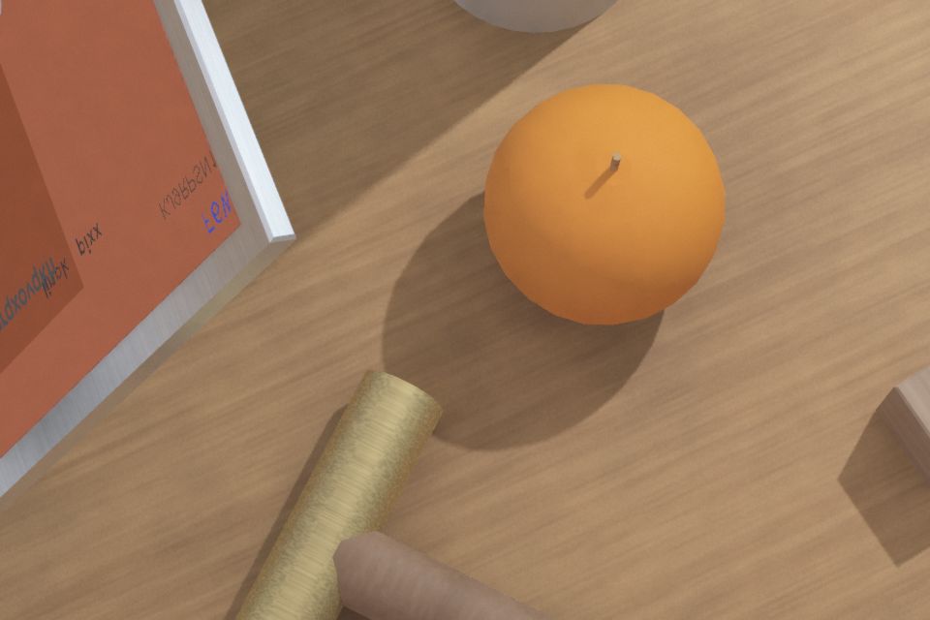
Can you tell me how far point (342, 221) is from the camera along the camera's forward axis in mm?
794

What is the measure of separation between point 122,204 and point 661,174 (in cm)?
17.3

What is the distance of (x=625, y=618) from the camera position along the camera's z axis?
0.761 m

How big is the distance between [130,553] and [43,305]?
0.114m

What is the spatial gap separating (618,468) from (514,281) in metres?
0.069

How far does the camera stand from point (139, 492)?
30.20 inches

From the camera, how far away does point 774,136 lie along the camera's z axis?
807mm

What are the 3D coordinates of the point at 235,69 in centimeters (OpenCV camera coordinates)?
(-7.4, -7.8, 80.7)

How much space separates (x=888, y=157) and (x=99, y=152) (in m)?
0.283

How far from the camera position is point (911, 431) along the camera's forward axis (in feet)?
2.497

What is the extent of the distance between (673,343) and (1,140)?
8.92 inches

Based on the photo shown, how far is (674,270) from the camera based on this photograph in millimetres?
739

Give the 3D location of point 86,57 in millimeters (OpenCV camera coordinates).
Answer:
(-98, -65, 642)

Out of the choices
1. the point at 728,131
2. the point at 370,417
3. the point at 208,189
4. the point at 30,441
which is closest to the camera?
the point at 208,189

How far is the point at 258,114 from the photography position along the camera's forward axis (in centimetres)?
80.3

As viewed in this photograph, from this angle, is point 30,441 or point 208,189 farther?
point 30,441

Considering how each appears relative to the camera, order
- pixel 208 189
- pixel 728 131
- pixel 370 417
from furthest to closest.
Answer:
pixel 728 131 → pixel 370 417 → pixel 208 189

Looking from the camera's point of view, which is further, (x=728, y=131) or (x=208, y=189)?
(x=728, y=131)

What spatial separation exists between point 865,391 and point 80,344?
258mm

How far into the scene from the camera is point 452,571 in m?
0.744

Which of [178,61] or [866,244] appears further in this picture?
[866,244]

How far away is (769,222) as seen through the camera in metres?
0.798

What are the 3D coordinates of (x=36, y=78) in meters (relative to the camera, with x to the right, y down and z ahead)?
(-0.114, -0.062, 0.663)
